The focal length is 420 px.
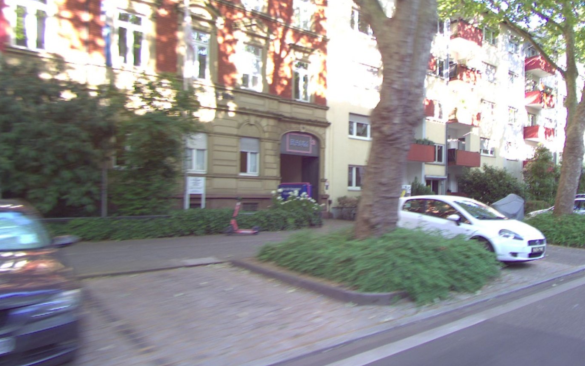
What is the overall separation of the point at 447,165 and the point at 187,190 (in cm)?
1871

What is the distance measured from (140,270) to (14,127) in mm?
4985

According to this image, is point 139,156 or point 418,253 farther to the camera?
point 139,156

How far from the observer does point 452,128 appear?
98.5ft

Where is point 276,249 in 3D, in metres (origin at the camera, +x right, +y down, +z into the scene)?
(-0.31, 1.27, 8.44)

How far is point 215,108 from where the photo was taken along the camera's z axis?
694 inches

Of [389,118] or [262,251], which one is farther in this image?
[262,251]

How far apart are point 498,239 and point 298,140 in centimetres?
1316

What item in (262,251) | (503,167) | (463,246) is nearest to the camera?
(463,246)

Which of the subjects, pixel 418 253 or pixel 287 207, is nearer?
pixel 418 253

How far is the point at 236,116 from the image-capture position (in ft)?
59.6

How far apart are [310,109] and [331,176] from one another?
346 cm

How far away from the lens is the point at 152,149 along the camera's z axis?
12.9 meters

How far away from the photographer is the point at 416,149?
24.5 meters

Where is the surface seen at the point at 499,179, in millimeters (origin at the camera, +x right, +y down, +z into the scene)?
(13011, -230, 25578)

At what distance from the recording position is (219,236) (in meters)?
13.1

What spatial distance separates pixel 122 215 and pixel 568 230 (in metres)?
13.6

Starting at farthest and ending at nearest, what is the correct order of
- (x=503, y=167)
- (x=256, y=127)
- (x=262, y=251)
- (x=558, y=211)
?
(x=503, y=167), (x=256, y=127), (x=558, y=211), (x=262, y=251)

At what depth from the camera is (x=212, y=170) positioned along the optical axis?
1753cm

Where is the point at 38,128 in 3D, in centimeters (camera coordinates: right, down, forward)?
(-599, -124, 1050)

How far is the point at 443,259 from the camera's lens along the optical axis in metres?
6.80

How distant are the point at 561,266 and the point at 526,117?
99.4ft

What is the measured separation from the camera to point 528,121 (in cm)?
3471
